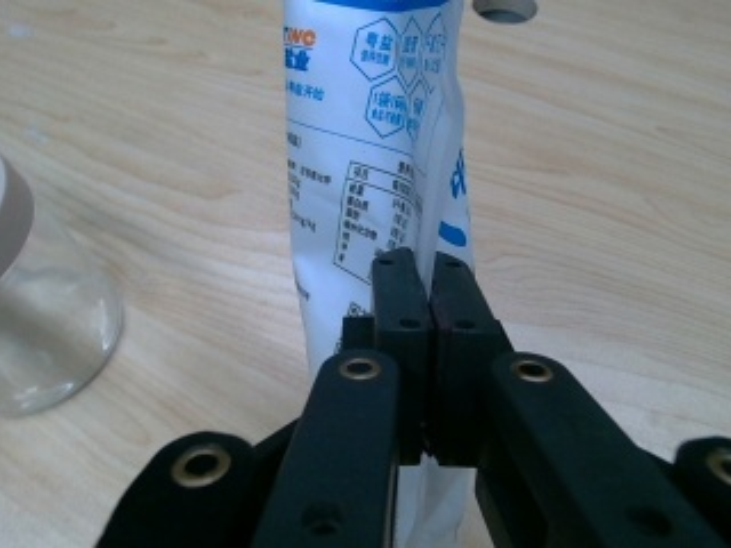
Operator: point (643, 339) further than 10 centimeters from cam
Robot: Yes
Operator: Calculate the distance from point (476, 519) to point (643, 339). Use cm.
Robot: Roughly 11.4 centimeters.
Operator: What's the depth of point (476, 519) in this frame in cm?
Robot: Looks like 18.9 centimeters.
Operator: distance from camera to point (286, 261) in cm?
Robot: 25.7 centimeters.
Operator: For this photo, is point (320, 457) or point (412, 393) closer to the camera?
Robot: It looks like point (320, 457) is nearer.
